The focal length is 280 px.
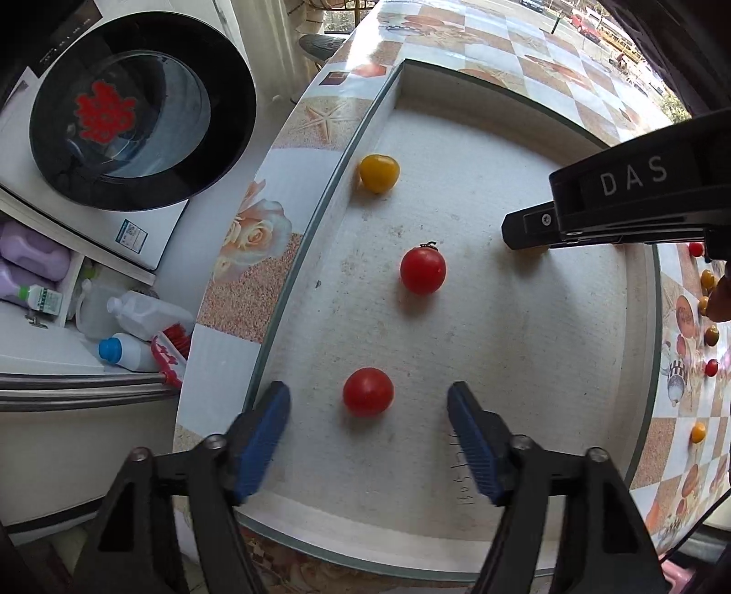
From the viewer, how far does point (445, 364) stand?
129 mm

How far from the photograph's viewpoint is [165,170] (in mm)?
434

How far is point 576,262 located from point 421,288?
0.111 metres

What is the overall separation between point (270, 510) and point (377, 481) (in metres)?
0.055

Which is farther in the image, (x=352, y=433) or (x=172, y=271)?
(x=172, y=271)

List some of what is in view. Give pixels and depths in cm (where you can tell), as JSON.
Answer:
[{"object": "red cherry tomato", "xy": [368, 392], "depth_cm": 10.9}, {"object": "shallow white tray", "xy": [526, 366], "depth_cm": 12.8}, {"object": "washing machine", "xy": [137, 114]}]

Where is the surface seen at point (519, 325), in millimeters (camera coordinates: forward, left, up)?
(132, -79, -7)

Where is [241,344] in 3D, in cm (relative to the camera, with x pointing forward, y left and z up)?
(13.8, 6.7, -1.7)

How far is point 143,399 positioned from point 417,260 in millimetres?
489

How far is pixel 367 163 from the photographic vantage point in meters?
0.133

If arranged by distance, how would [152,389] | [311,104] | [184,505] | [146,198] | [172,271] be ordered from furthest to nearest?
1. [172,271]
2. [146,198]
3. [152,389]
4. [311,104]
5. [184,505]

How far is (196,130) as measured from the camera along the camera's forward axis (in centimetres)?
38.7

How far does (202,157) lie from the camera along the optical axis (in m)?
0.430

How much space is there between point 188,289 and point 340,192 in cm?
77.6

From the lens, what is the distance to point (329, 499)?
11.8 cm

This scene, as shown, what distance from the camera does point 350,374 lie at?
0.426ft

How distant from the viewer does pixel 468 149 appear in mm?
155

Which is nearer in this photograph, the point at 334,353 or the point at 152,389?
the point at 334,353
